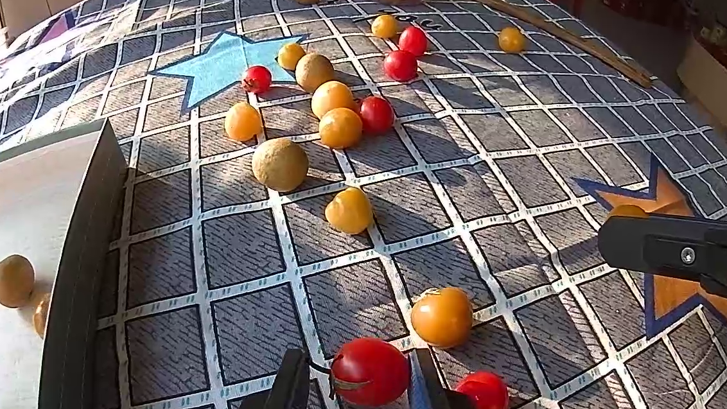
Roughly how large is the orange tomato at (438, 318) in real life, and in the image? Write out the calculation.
Actual size: about 2.2 cm
Endpoints: (412, 323), (472, 313)
Size in pixels = sqrt((472 - 412)^2 + (323 - 313)^2) = 61 px
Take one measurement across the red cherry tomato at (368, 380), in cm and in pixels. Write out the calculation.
Actual size: about 2.1 cm
Endpoints: (366, 405), (374, 338)
Size in pixels = sqrt((374 - 366)^2 + (405 - 338)^2) = 67 px
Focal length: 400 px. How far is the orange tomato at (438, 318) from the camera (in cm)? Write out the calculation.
Distance from the camera = focal length * actual size / size in pixels = 400 * 2.2 / 61 = 14.4 cm
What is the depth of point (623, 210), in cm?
19.4
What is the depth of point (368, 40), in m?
0.290
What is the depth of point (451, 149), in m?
0.213
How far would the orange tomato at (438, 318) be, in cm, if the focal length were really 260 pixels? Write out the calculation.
Distance from the camera = focal length * actual size / size in pixels = 260 * 2.2 / 61 = 9.4 cm
